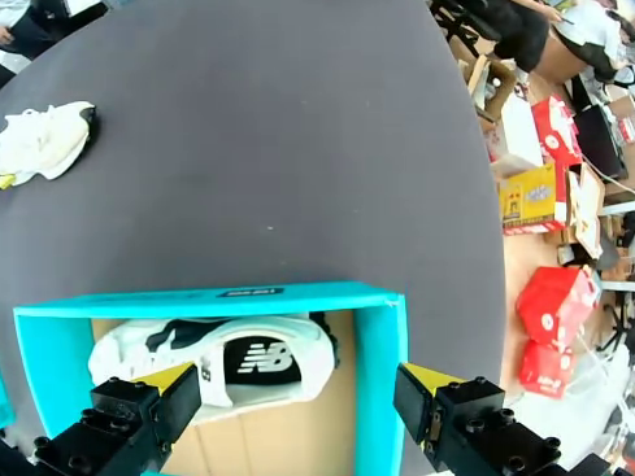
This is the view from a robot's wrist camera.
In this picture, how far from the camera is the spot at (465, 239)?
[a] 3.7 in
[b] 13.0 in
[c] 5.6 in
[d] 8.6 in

[b] 13.0 in

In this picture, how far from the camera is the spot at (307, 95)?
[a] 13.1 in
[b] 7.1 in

[a] 13.1 in

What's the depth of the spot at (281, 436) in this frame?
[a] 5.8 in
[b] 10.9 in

[b] 10.9 in

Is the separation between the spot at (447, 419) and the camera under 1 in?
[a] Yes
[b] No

[b] No

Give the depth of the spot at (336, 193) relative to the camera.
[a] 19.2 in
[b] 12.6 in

[b] 12.6 in

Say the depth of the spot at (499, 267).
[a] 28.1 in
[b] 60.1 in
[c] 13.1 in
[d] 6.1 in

[c] 13.1 in

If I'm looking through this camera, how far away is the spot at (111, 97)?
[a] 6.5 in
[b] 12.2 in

[b] 12.2 in

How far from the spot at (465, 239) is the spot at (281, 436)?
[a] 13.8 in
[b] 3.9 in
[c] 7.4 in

[a] 13.8 in

